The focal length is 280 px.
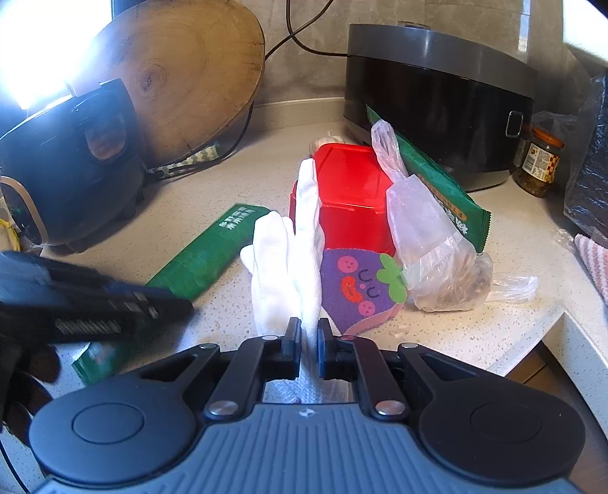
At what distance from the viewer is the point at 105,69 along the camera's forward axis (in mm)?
314

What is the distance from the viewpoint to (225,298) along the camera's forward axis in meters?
0.240

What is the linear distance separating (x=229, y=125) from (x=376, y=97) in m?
0.241

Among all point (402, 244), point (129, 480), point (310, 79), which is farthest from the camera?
point (310, 79)

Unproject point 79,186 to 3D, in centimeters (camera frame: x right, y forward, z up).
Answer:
(-24.8, 23.3, 8.4)

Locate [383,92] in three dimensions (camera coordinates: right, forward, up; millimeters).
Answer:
(111, 354, 247)

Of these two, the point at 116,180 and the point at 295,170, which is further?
the point at 295,170

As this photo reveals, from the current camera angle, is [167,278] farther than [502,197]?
No

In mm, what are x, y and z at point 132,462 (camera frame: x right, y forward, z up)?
(-32, 35, -36)

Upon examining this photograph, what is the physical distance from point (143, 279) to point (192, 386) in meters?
0.238

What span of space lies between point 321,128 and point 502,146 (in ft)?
1.232

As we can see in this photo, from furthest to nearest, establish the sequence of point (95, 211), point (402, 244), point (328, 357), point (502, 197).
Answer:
1. point (502, 197)
2. point (95, 211)
3. point (402, 244)
4. point (328, 357)

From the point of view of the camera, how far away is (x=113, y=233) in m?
0.316

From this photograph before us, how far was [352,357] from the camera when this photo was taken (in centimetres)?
9.4

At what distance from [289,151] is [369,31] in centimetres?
25.1

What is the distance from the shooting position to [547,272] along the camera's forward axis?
0.839 ft

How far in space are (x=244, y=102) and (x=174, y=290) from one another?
0.329 metres

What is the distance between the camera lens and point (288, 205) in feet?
1.135

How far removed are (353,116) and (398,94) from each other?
0.128 m

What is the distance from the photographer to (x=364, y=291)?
0.638 ft

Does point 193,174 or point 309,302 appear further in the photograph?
point 193,174

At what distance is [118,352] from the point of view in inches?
6.84

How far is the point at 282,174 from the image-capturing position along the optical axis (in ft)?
1.340
